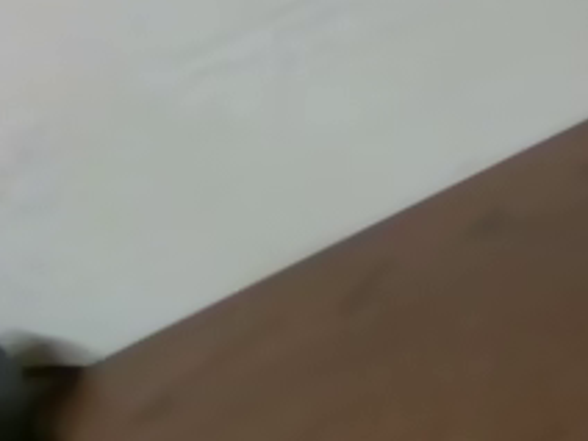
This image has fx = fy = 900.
Tell me how far into the scene the surface at 192,165 sits, measured from the camera. Report lengths in centimetres. No need to be exact. Tell me briefly.

The distance between the lens and the surface at 192,165 is 61 centimeters.

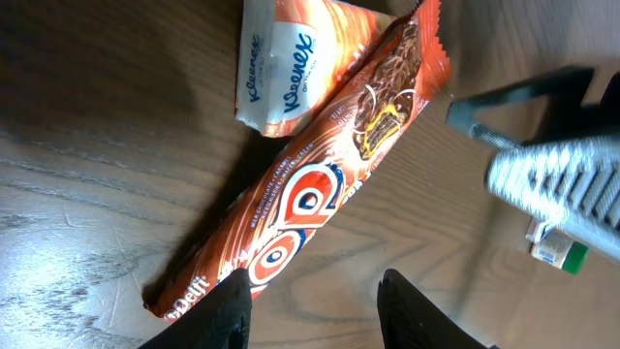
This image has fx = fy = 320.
Tell me how far into the scene the surface at 244,176 sits, measured from the camera. Report lengths in centimetres. No need to be exact. Tell me briefly.

The distance between the lens and the surface at 244,176 is 15 centimeters.

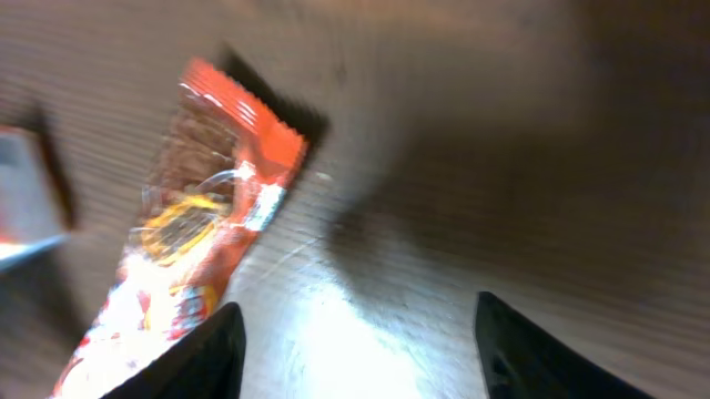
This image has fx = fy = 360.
Tell me how far into the scene the surface at 216,374 sits, measured from the camera. Report lengths in centimetres. No need to be exact. Tell me briefly.

The distance between the lens and the surface at 216,374 is 8 centimeters.

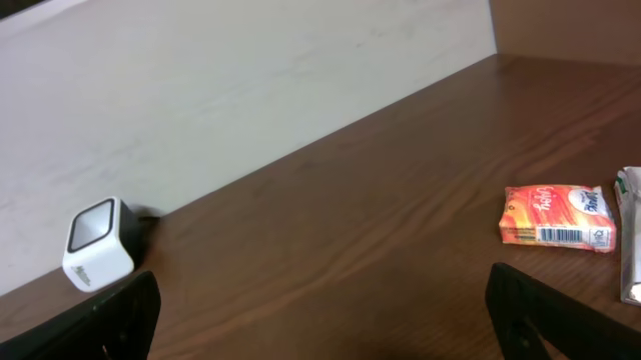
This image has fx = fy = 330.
Tell me how far into the scene the surface at 490,235 sits, measured from the camera. Report lengths in centimetres. No need to be exact. Tell me briefly.

The distance between the lens and the surface at 490,235 is 30 centimeters.

